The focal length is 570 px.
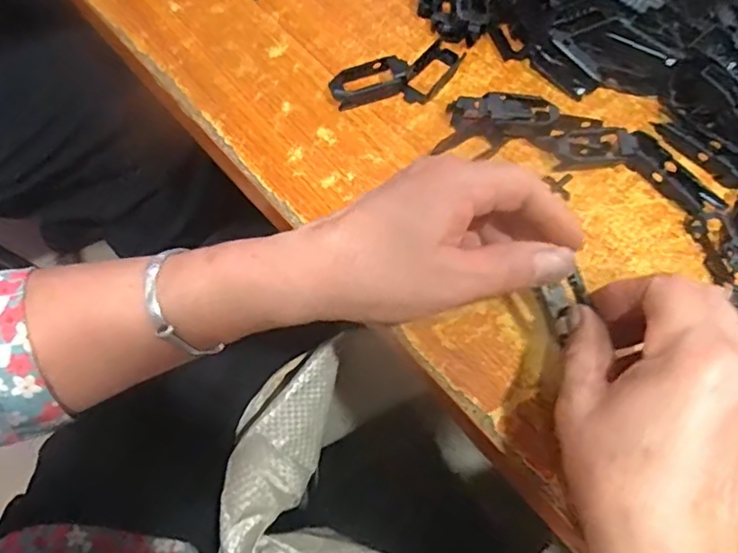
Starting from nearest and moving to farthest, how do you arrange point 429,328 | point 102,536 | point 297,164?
point 429,328
point 297,164
point 102,536

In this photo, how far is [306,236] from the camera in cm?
25.2

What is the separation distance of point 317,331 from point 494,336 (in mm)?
173

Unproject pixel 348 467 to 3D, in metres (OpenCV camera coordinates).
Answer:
(-0.025, 0.223, 0.681)

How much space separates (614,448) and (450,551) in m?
0.522

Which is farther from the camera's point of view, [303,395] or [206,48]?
[303,395]

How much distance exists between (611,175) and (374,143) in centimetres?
14.6

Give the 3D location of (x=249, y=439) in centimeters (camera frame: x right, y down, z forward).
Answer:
(-8.3, 11.3, 40.1)

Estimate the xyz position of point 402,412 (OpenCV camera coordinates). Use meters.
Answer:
(0.039, 0.161, 0.689)

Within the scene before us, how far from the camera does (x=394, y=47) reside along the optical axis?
1.250 feet

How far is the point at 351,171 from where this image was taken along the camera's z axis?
33.8cm

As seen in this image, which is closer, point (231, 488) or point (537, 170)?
point (537, 170)

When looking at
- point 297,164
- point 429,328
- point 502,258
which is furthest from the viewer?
point 297,164

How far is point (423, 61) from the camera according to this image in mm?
376

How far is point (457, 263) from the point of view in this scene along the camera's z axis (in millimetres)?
240

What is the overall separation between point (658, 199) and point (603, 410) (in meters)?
0.179

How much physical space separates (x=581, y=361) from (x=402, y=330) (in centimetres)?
8.9

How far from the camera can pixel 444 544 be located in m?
0.673

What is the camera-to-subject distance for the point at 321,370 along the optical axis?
0.412 m

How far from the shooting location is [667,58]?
360 mm

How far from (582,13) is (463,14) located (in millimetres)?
78

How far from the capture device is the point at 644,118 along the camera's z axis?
37.4cm

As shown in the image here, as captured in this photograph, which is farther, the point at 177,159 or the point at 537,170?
the point at 177,159
